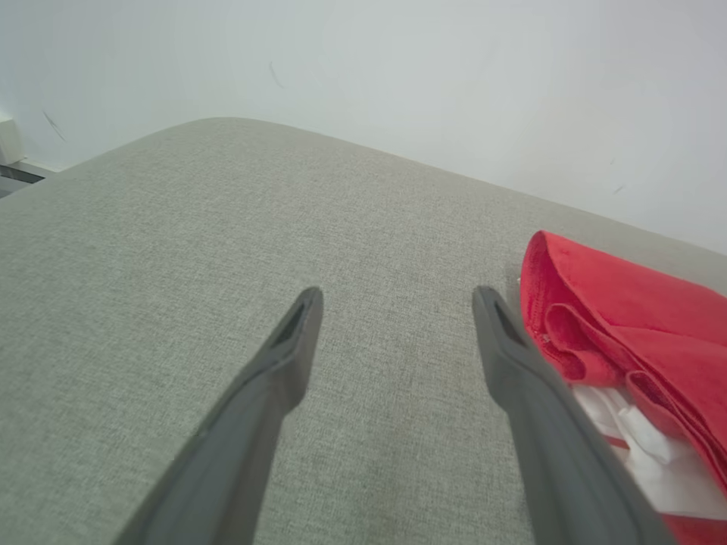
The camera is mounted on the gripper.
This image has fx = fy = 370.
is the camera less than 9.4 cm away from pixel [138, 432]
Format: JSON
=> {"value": false}
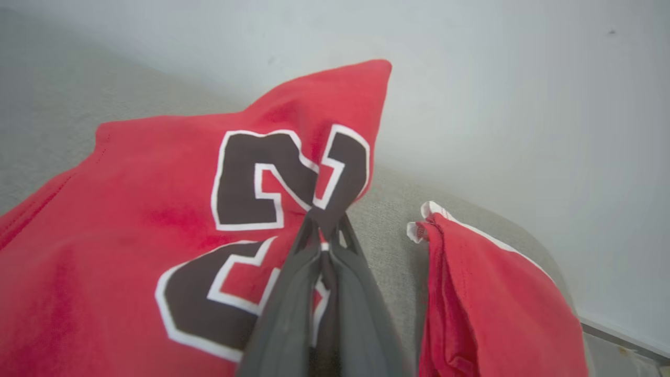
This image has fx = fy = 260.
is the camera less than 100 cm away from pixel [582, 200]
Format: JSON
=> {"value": true}
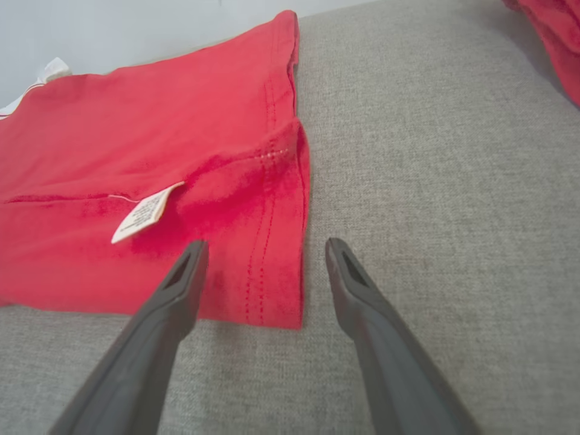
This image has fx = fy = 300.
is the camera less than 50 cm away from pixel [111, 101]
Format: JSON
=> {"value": true}
